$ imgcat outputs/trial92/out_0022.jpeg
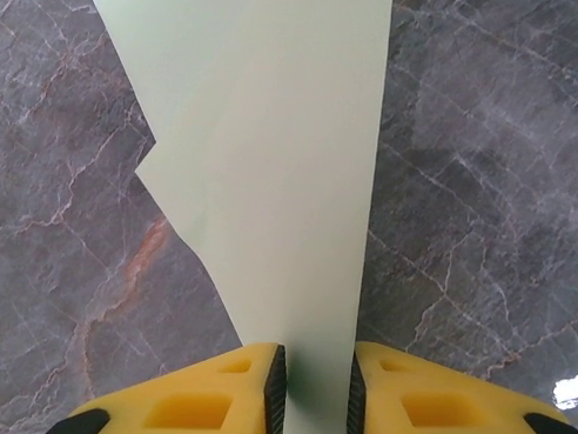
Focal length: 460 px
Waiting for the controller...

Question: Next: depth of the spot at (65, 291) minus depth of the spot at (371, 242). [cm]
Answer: 2.7

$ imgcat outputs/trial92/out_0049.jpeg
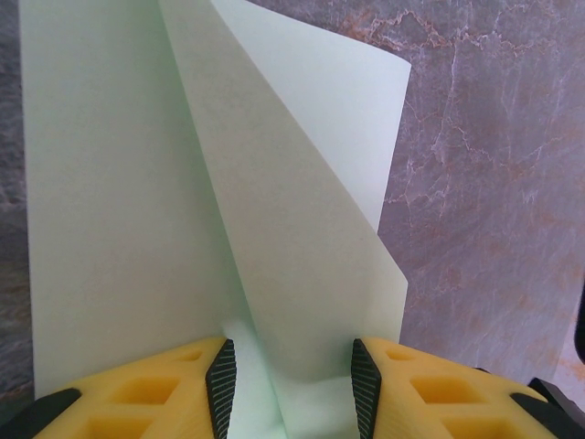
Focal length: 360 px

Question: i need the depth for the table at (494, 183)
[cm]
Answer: 19.1

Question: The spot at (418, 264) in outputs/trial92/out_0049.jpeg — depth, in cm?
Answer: 15.4

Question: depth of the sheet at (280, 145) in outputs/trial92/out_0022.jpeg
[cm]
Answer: 11.5

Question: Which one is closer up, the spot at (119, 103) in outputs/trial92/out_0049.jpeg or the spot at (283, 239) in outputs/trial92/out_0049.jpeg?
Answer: spot at (119, 103) in outputs/trial92/out_0049.jpeg

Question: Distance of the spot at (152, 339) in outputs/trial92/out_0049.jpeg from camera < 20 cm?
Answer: Yep

